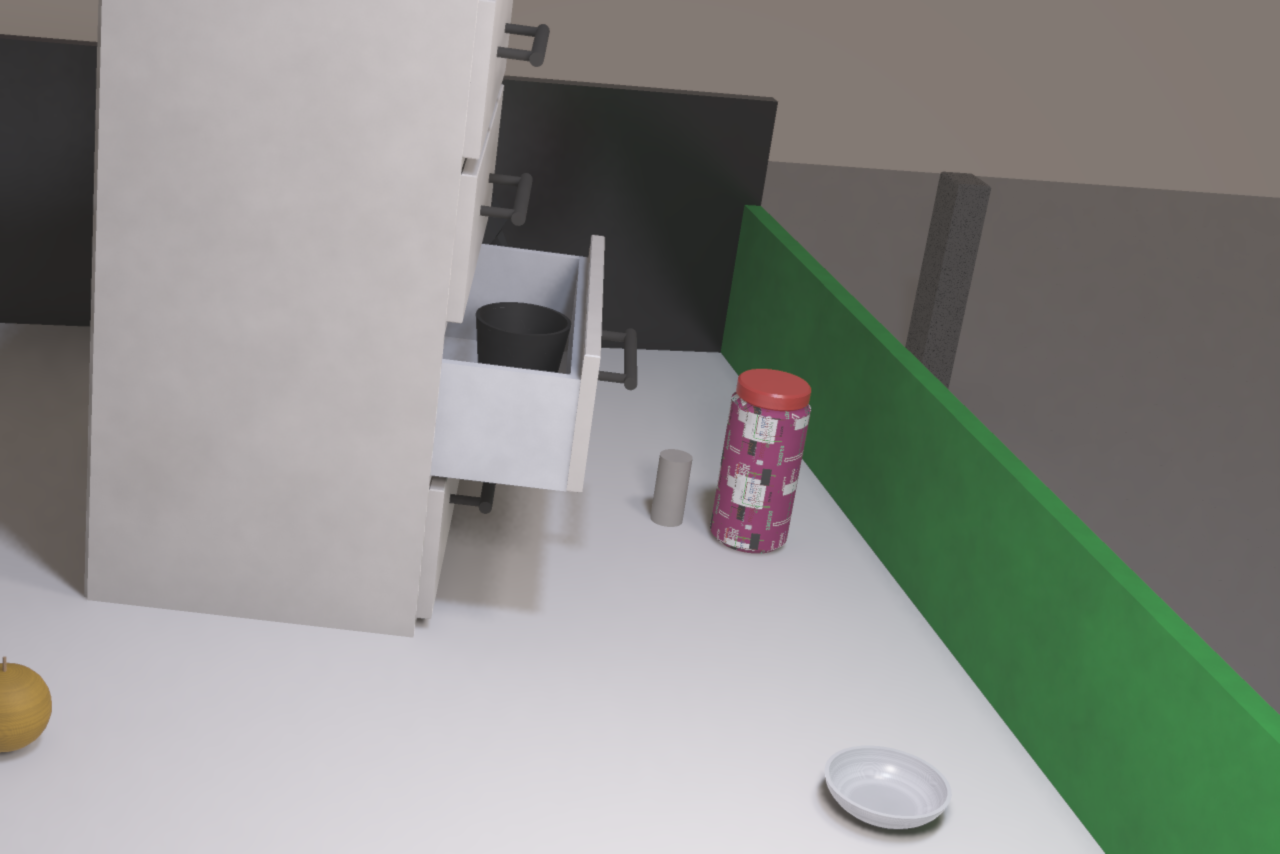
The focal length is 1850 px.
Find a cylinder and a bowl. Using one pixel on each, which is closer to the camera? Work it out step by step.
Cylinder: pixel (671, 487), depth ≈ 166.3 cm
Bowl: pixel (887, 786), depth ≈ 131.8 cm
Depths: 131.8 < 166.3
Answer: bowl
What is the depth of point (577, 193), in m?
2.011
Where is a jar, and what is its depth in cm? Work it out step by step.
Position in the image: (761, 461)
Edge pixels: (746, 552), (776, 370)
Apparent size = √((776 − 746)² + (552 − 370)²) = 184 px
Real size ≈ 16.5 cm
Distance = focal length × real size ÷ apparent size = 1850 × 16.5 ÷ 184 = 165.9 cm
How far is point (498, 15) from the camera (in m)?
1.325
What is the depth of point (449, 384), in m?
1.367
